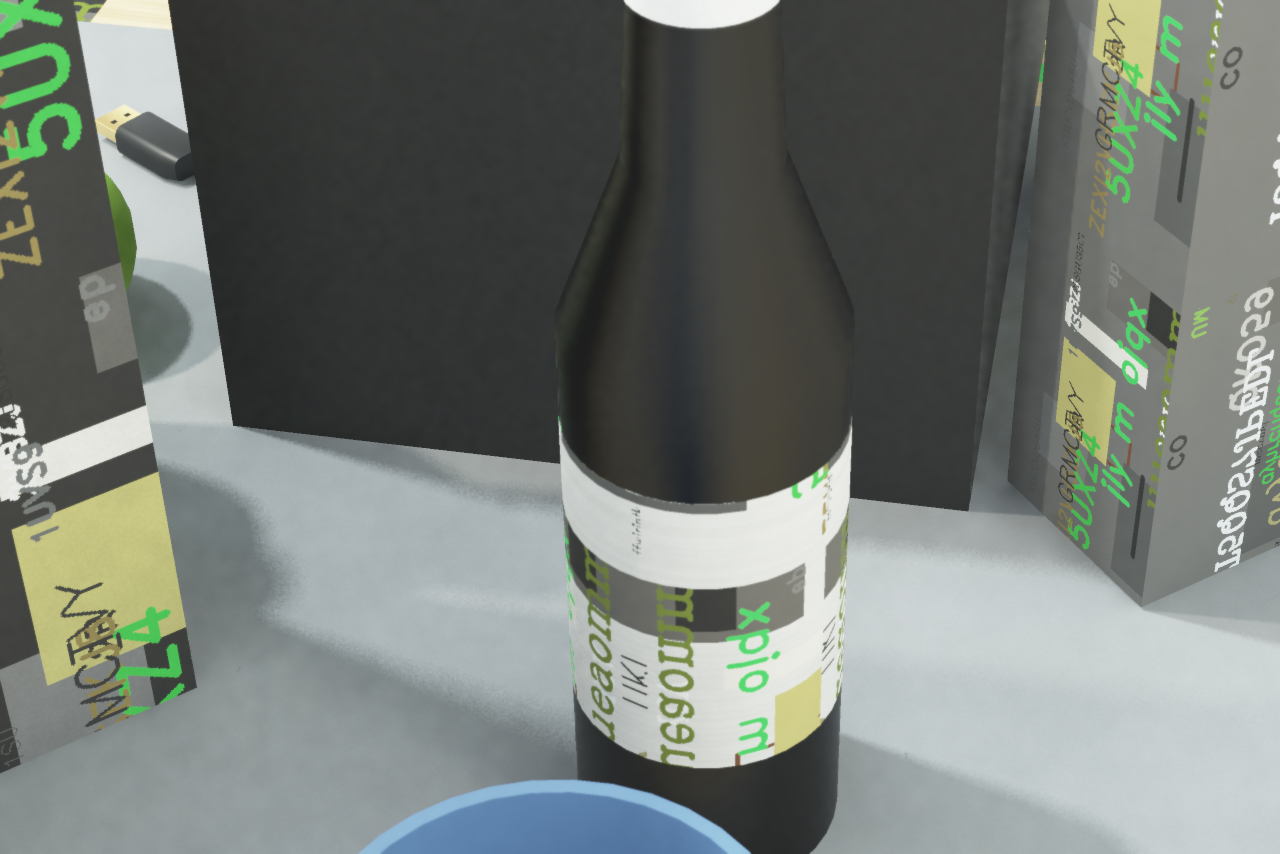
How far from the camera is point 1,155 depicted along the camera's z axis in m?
0.537

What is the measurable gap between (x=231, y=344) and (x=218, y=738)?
120 mm

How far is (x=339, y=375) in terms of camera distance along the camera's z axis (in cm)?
70.8

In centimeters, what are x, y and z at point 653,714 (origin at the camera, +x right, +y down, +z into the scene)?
(0.3, 6.1, 56.5)

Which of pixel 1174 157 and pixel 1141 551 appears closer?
pixel 1174 157

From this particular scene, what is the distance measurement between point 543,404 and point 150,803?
0.494ft

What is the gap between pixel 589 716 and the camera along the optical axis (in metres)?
0.583

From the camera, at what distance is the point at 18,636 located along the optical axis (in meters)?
0.609

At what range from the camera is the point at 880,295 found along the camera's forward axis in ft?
2.150

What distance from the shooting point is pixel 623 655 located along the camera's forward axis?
1.832ft

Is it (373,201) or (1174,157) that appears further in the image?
(373,201)

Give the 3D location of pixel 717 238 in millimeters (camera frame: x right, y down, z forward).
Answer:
(14, -35, 498)

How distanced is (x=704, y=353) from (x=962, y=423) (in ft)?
0.605

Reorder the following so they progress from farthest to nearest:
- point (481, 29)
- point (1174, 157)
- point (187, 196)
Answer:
point (187, 196) > point (481, 29) > point (1174, 157)

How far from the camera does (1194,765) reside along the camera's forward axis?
0.624 metres

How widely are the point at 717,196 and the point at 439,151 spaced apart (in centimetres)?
17.4

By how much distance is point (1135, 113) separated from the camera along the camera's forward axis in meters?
0.594

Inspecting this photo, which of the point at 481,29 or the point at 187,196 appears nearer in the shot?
the point at 481,29

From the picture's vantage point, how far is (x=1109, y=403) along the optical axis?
645 mm

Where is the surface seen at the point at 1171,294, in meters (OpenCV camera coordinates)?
(0.120, -0.030, 0.606)

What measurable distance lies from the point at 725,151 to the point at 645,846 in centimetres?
12.7

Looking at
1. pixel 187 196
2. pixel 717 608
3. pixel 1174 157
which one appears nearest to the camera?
pixel 717 608

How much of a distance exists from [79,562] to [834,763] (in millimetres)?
177
